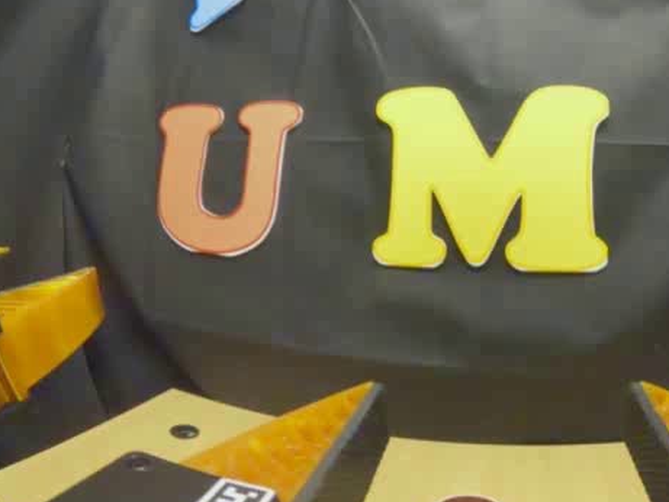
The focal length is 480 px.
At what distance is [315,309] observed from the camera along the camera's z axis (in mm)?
794

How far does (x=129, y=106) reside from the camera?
0.981m

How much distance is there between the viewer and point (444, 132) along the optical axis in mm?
712

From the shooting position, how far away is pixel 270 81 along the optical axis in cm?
85.8

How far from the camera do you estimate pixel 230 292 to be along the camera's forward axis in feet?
2.820

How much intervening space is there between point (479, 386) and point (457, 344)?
0.302ft

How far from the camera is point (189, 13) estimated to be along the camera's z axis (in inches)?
37.73

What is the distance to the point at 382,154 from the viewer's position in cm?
76.1

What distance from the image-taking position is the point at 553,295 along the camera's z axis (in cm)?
64.4

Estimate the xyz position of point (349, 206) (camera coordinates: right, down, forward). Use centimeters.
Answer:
(2.4, -8.3, 77.8)

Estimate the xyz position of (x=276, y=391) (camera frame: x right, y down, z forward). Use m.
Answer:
(-0.127, 0.296, 0.848)

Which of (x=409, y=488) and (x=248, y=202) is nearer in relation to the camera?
(x=409, y=488)

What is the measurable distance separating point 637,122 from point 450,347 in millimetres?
514

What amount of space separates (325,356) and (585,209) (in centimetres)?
51.2

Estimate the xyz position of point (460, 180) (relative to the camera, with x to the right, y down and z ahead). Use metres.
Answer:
(0.197, -0.126, 0.702)

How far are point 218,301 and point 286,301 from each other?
152 millimetres

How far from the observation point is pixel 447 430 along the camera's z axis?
74.9 centimetres

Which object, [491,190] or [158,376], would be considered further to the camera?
[158,376]

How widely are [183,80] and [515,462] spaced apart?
105.8 centimetres

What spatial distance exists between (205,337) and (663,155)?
2.964 feet

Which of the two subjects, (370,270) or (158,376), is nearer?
(370,270)
